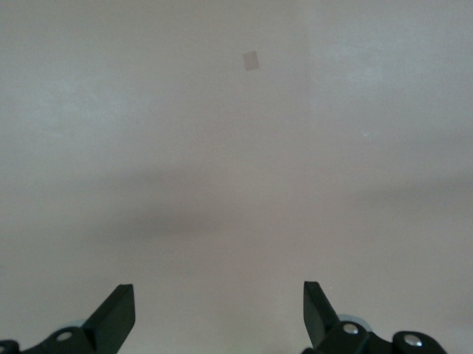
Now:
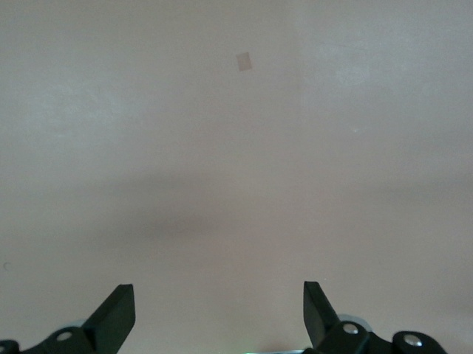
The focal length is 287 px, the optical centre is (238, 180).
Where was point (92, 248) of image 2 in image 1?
[89, 253]
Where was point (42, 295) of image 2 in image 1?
[36, 300]
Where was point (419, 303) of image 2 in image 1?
[427, 314]
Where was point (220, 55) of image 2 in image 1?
[226, 54]
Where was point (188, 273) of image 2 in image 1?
[188, 279]
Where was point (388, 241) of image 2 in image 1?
[397, 250]
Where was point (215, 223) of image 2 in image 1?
[218, 228]
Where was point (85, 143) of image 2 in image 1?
[83, 143]
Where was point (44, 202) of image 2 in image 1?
[40, 204]
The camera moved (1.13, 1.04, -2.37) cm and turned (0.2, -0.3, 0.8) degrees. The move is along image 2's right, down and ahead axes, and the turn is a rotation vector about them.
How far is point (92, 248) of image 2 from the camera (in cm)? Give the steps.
Same point in image 1: (89, 253)
Lens distortion: small
Without the rotation = (89, 253) rotated by (-0.2, 0.3, -0.8) degrees = (92, 256)
Shift in y = 256 − 248 = 8 px, too small to triangulate
Depth ≈ 62.5 cm
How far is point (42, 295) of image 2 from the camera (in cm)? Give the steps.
Same point in image 1: (36, 300)
Lens distortion: small
Without the rotation = (36, 300) rotated by (-0.2, 0.3, -0.8) degrees = (40, 304)
Shift in y = 304 − 295 = 9 px, too small to triangulate
Depth ≈ 65.6 cm
